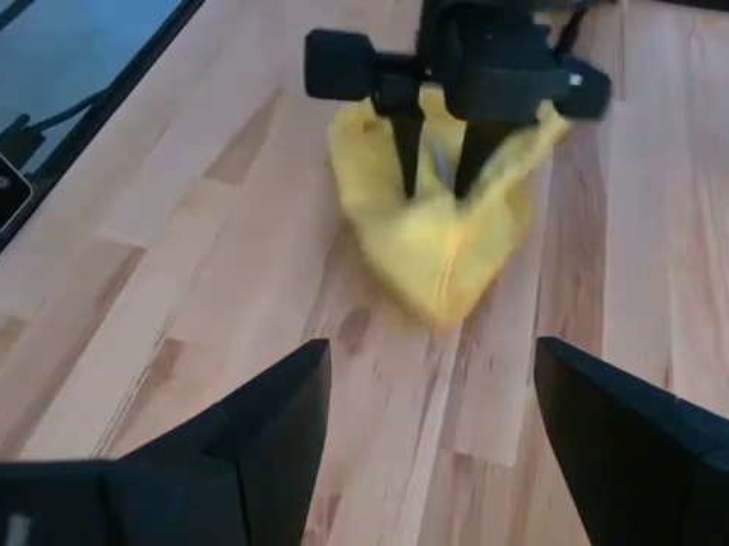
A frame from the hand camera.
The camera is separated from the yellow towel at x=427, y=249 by 296 mm.
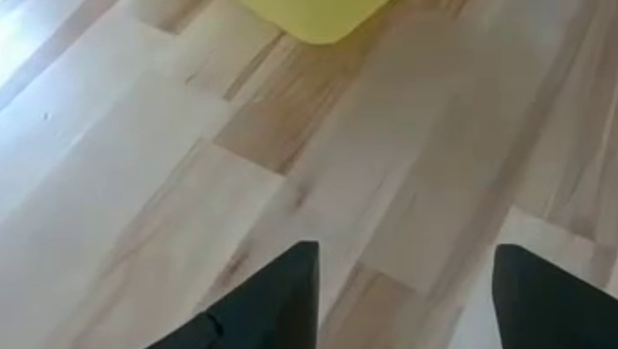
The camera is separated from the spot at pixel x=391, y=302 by 210 mm.
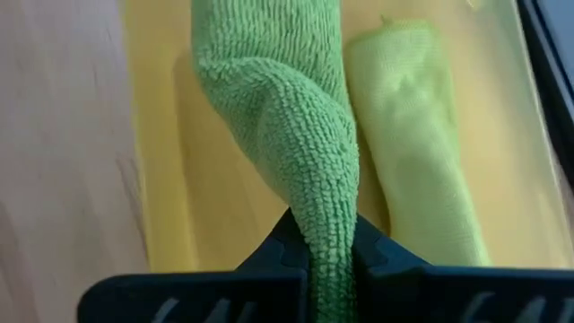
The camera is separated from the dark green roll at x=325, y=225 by 73 mm.
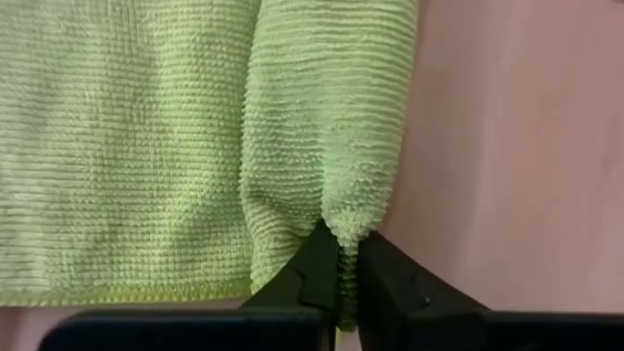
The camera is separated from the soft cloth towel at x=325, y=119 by 92 mm.
